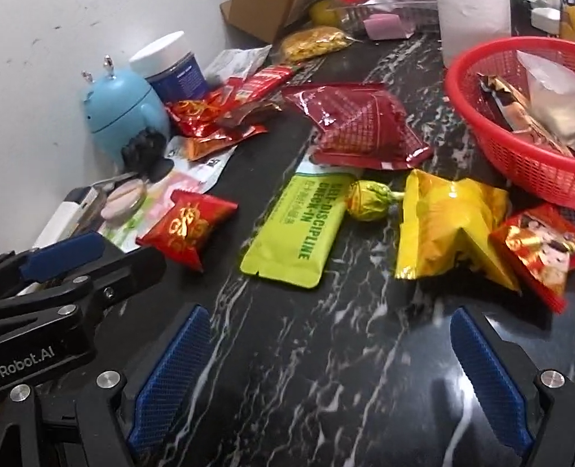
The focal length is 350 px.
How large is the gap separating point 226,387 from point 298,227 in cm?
10.6

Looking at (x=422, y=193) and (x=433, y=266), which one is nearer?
(x=433, y=266)

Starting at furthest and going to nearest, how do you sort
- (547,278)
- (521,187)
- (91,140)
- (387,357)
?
1. (91,140)
2. (521,187)
3. (387,357)
4. (547,278)

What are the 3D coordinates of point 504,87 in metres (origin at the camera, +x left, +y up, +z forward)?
(-0.143, 0.097, 0.184)

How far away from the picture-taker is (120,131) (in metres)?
0.312

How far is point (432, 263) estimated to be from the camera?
0.474ft

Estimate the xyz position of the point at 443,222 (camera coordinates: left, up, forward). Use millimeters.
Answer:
(-69, 4, 144)

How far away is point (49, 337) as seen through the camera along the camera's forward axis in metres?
0.093

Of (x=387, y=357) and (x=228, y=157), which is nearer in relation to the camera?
(x=387, y=357)

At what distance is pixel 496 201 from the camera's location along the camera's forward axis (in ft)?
0.573

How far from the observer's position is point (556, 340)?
0.125 metres

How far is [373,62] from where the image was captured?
362 millimetres

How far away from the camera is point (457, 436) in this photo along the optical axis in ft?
0.395

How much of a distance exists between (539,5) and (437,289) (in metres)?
0.478

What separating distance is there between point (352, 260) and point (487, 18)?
256 millimetres

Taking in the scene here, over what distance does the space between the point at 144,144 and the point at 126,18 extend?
200mm

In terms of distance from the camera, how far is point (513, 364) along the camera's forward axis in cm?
7.3

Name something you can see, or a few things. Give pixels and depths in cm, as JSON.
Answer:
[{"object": "red basket", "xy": [558, 181], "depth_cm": 14.0}]
